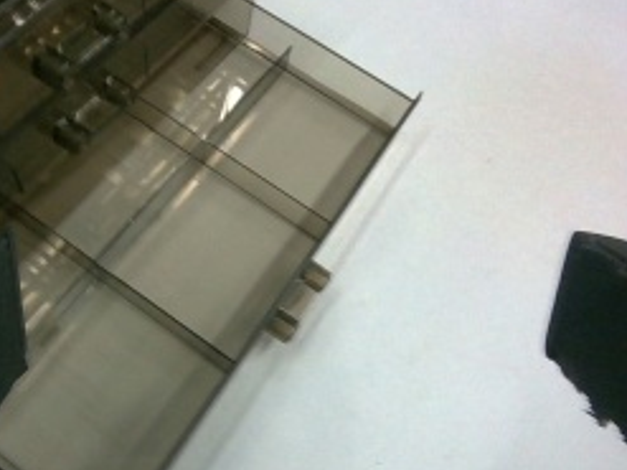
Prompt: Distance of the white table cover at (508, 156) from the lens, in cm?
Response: Around 29.6 centimeters.

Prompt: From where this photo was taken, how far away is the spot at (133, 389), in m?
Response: It's 0.200 meters away.

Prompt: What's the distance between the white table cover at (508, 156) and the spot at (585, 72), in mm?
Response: Just about 88 millimeters.

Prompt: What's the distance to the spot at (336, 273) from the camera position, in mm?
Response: I'd say 243 millimeters.

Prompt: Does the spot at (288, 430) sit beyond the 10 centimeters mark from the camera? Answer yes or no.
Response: yes

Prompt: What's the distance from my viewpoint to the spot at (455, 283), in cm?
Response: I'd estimate 25.6 centimeters.

